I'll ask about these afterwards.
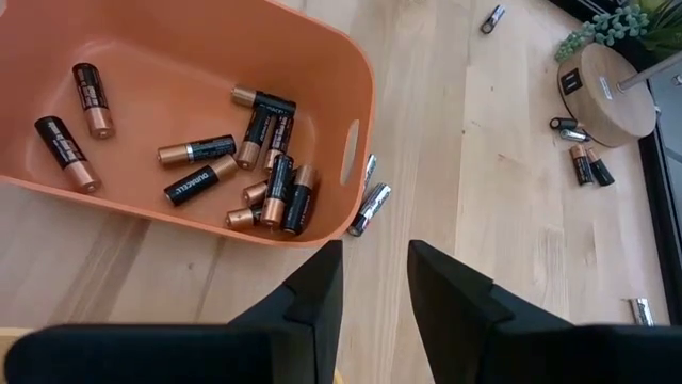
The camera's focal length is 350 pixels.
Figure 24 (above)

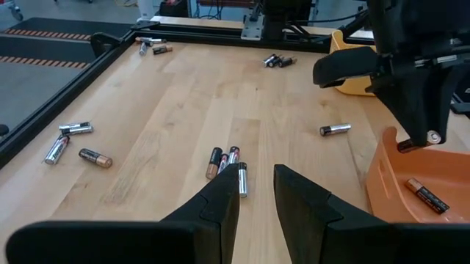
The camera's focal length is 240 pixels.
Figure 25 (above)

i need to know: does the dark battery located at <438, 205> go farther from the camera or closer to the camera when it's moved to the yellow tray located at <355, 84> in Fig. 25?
Farther.
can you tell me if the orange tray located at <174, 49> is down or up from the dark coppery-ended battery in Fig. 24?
Up.
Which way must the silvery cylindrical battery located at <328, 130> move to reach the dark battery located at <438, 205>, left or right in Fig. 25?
Right.
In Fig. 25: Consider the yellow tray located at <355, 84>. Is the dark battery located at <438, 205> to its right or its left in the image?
Right.
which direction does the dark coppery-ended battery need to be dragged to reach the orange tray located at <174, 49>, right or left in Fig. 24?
Right.
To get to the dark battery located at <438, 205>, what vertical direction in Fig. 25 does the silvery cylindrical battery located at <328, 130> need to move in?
Down.
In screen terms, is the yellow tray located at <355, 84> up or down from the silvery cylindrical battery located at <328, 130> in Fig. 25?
Up.
